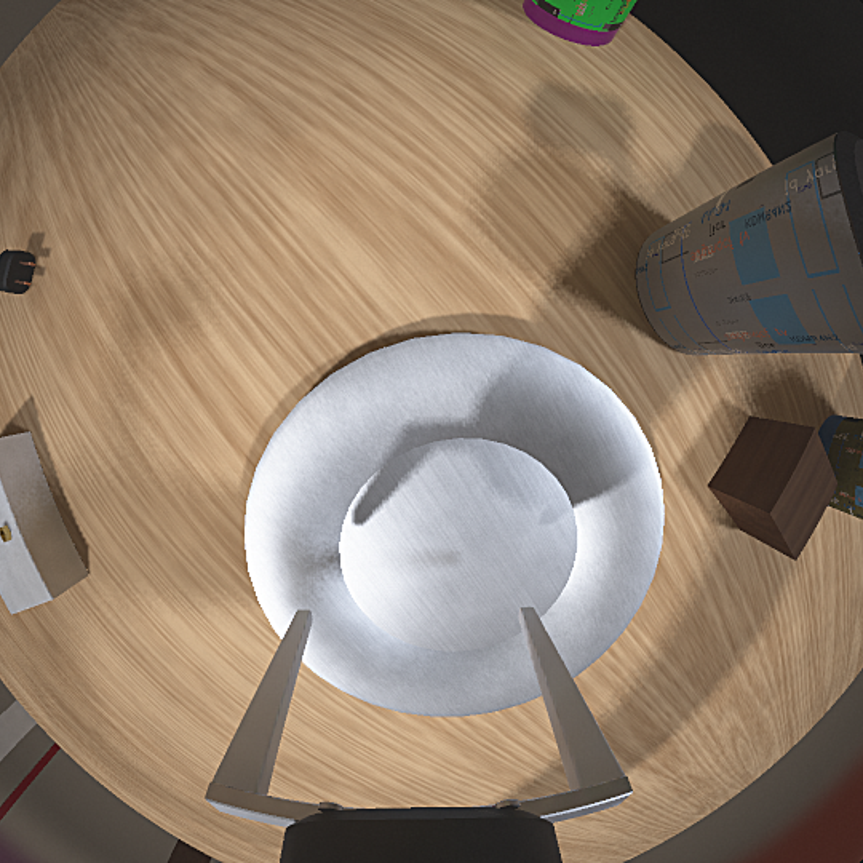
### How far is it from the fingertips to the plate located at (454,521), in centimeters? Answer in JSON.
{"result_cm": 4.9}

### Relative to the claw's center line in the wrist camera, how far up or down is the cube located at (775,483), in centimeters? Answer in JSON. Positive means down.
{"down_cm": -4.4}

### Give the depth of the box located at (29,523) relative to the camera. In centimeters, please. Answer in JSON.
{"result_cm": 14.4}

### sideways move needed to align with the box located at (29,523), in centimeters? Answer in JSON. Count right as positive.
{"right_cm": -24.0}

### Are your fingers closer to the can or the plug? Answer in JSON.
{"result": "can"}

